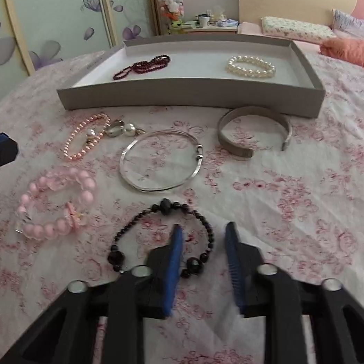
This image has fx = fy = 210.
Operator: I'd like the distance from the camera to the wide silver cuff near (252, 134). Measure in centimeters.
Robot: 18.0
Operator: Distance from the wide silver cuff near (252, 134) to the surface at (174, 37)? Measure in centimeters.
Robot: 28.6
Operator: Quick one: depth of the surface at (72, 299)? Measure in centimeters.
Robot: 6.3
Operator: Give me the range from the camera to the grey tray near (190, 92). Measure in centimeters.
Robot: 20.3
